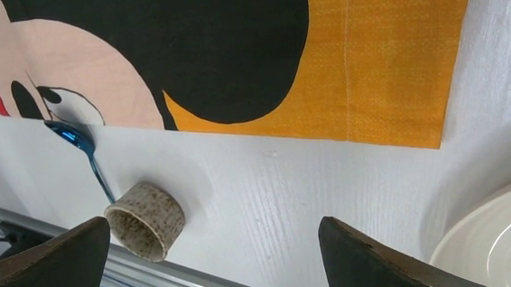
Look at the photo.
Would the speckled cup at x=146, y=220 survive a crop that discards the left half of the image? Answer: no
If the gripper shifted slightly left, as seen from its camera, would its distance to the speckled cup at x=146, y=220 become larger or smaller? Answer: smaller
Suppose someone pokes the white plate at x=473, y=252 so it slides right in the picture; does it go away from the centre or toward the centre of the frame? Answer: away from the centre
